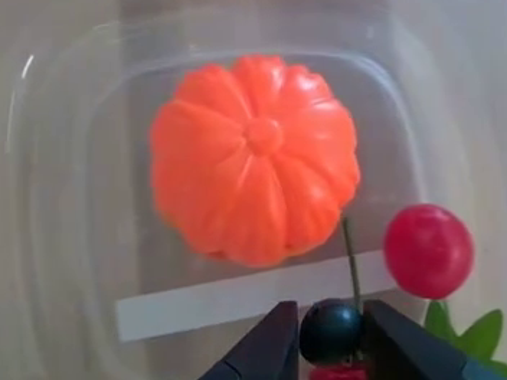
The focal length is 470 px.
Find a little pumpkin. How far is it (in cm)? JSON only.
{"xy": [255, 167], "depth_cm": 10.5}
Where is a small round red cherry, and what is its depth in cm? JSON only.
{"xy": [428, 236], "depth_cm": 13.2}
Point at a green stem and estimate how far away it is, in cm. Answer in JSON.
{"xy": [347, 236], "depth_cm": 14.3}
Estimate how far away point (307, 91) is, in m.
0.113
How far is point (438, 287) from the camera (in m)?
0.133
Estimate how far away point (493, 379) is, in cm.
6.8
